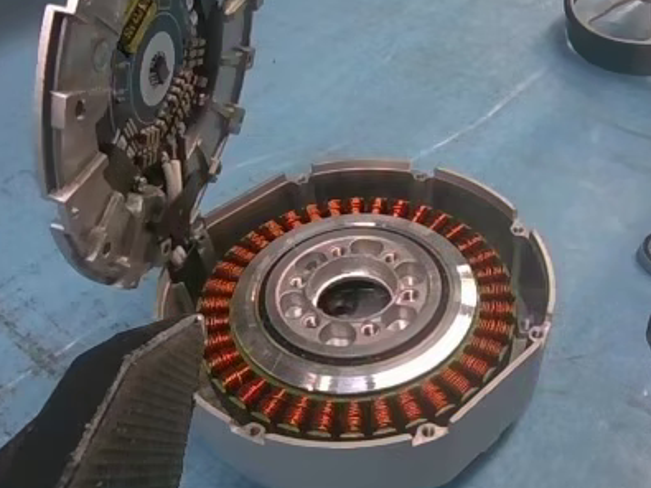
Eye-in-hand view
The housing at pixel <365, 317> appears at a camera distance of 16cm.
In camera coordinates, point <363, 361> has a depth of 14cm.
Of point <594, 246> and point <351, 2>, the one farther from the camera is point <351, 2>.
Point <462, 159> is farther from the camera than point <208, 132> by 7cm.
